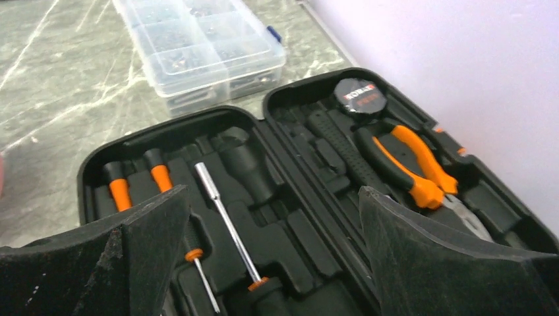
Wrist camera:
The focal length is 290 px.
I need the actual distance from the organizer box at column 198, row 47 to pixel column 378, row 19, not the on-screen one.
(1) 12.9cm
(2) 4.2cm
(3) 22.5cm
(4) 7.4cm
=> 3
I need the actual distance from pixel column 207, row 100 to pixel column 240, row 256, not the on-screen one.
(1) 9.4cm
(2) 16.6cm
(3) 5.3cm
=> 2
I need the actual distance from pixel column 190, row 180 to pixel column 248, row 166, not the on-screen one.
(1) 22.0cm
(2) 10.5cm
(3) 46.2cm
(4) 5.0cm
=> 4
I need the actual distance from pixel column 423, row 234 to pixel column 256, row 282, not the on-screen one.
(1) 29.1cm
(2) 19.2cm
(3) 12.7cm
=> 3
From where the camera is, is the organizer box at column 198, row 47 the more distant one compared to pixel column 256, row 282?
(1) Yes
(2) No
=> 1
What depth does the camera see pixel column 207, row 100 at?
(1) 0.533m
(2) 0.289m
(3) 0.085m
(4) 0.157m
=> 2
